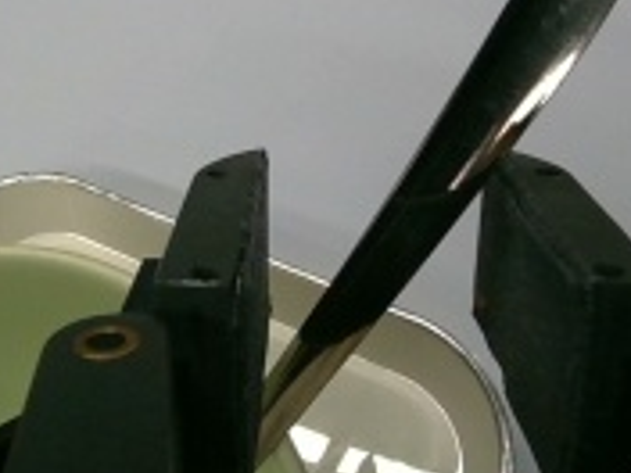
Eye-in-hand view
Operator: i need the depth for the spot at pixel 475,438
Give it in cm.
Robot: 15.9 centimeters
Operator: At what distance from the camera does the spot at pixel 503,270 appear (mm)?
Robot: 86 millimeters
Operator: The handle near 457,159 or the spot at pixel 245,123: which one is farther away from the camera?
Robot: the spot at pixel 245,123
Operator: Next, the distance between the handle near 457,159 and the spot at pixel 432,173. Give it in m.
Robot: 0.003 meters
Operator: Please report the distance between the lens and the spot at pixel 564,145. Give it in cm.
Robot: 19.6 centimeters
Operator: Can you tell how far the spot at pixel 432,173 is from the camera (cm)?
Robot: 7.4 centimeters
